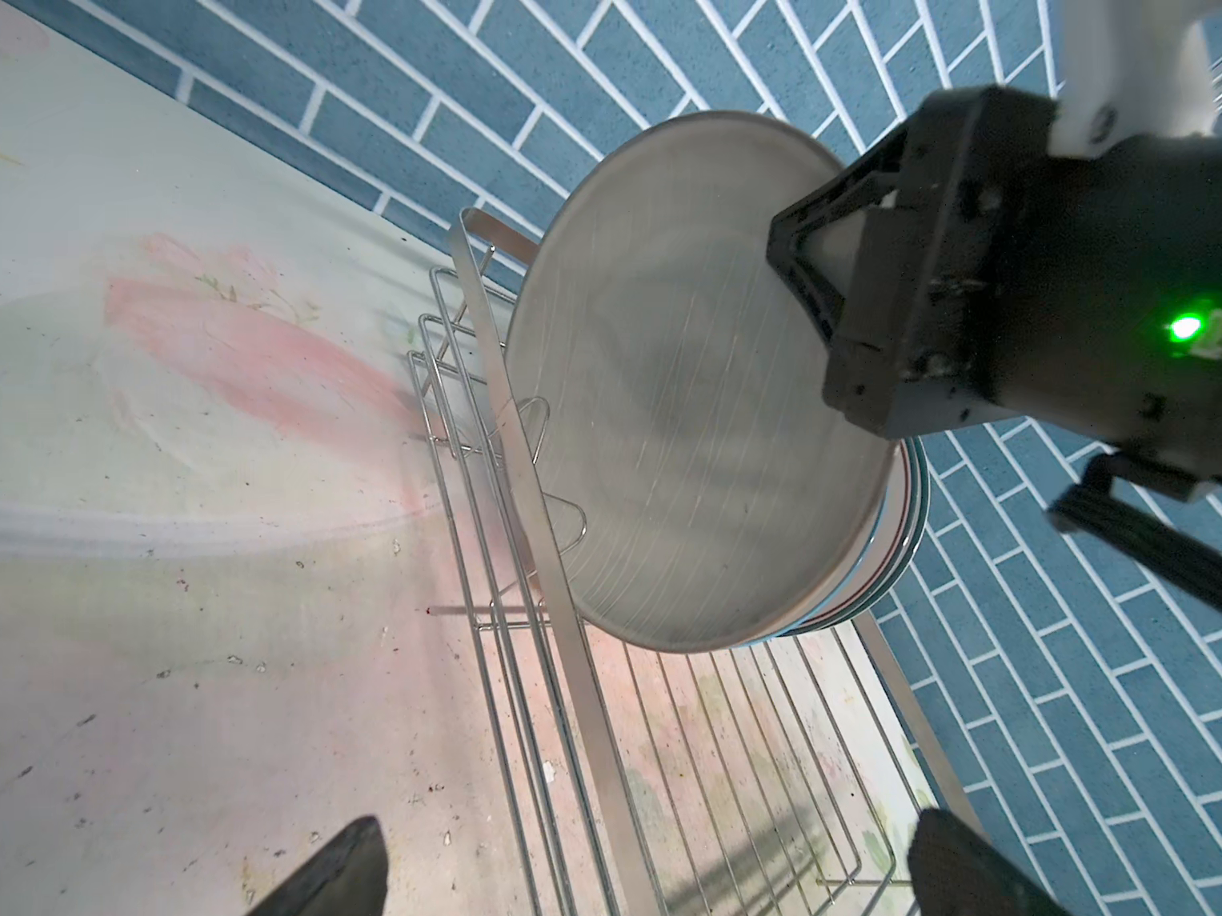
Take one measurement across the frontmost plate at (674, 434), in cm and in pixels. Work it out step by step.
True span: about 18.6 cm
Edges: (637, 136), (769, 633)
Span in pixels = sqrt((769 - 637)^2 + (633 - 136)^2) = 514 px
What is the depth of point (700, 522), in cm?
22.3
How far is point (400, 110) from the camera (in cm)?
39.0
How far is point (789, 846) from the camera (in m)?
0.391
